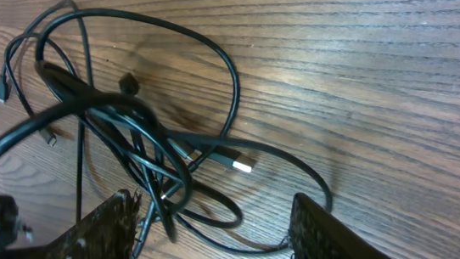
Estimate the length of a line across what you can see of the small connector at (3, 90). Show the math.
Actual size ~ 3.3 cm
Edges: (3, 76), (3, 103)
Apparent size = 103 - 76 = 27 px
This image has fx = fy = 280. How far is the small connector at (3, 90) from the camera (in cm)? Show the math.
Depth = focal length * actual size / apparent size = 280 * 3.3 / 27 = 34.2 cm
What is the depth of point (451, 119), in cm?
14.8
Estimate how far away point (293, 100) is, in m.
0.185
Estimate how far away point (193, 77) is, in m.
0.219
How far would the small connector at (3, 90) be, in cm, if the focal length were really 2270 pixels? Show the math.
Depth = focal length * actual size / apparent size = 2270 * 3.3 / 27 = 277.4 cm
